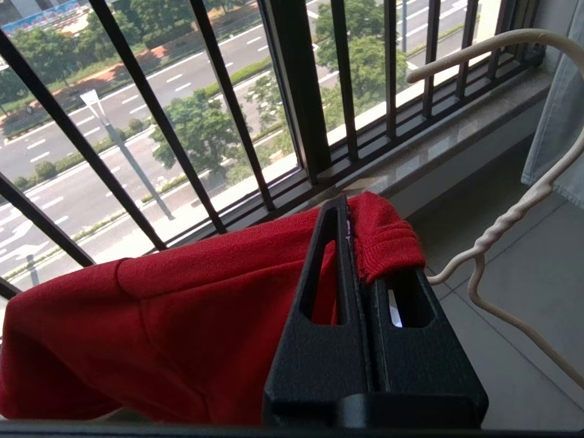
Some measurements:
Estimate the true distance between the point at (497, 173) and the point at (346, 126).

Approx. 65.3 cm

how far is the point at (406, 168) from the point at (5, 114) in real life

Approx. 88.7 cm

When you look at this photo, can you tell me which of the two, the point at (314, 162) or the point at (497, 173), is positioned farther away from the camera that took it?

The point at (497, 173)

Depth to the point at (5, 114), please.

Approx. 60.8 cm

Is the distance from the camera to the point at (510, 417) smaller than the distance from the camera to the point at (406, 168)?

Yes

